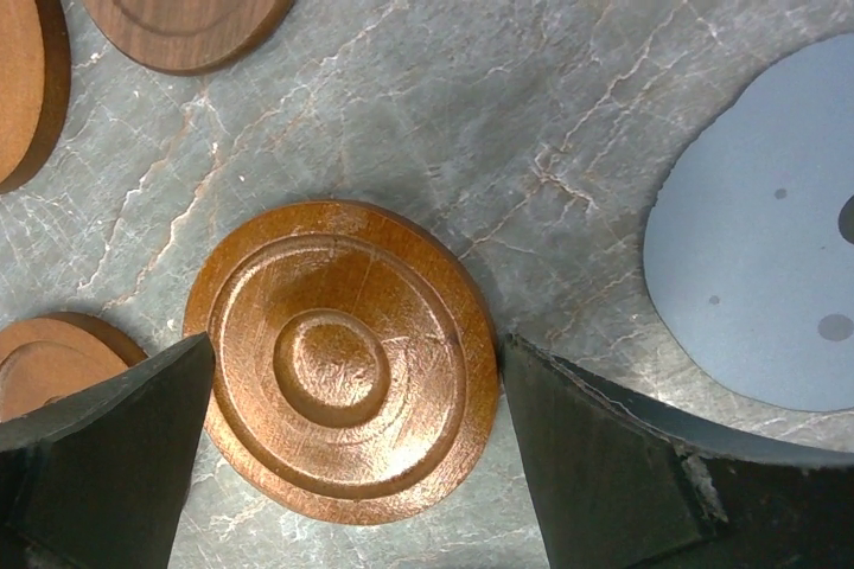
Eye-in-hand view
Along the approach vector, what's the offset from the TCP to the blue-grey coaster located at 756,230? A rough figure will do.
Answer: 1 cm
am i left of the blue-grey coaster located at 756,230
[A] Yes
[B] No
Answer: [A]
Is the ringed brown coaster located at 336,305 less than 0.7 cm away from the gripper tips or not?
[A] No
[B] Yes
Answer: [A]
